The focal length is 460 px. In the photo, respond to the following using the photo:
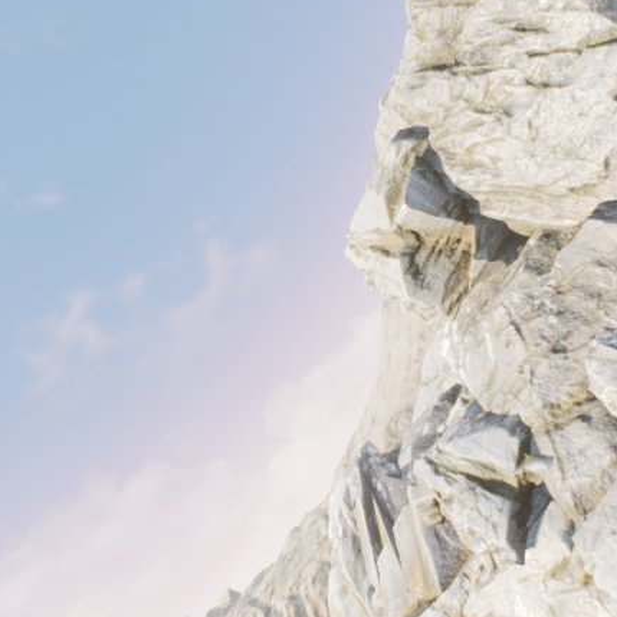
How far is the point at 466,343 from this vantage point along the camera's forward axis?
22882 mm

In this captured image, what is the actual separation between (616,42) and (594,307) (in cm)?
863

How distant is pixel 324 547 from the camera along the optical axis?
38.3 m

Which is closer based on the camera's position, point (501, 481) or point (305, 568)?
point (501, 481)

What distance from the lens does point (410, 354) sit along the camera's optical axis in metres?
55.7

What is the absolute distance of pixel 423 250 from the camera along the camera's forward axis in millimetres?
24481

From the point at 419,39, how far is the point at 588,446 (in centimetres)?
1881

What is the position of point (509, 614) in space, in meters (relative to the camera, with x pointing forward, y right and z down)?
(15.29, 6.36, 9.79)

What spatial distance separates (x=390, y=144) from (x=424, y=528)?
18227 mm

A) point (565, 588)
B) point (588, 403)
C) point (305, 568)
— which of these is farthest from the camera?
point (305, 568)

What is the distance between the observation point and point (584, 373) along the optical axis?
638 inches

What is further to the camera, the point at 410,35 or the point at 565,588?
the point at 410,35

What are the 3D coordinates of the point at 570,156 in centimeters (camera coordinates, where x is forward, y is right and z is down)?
(1780, 957, -563)

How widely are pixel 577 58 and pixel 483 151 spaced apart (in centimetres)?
463

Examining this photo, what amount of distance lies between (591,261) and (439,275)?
25.4 ft

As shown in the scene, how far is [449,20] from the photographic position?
67.4 feet

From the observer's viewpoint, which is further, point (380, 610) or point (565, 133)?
point (380, 610)

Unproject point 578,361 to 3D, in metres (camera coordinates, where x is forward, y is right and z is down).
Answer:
(16.50, 9.14, 1.81)

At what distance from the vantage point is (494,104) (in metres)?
19.4

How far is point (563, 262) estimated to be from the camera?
60.8 ft

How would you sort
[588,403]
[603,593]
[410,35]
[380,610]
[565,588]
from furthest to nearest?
[410,35], [380,610], [588,403], [565,588], [603,593]

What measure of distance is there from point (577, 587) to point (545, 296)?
992cm

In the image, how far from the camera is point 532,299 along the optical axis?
19.3m
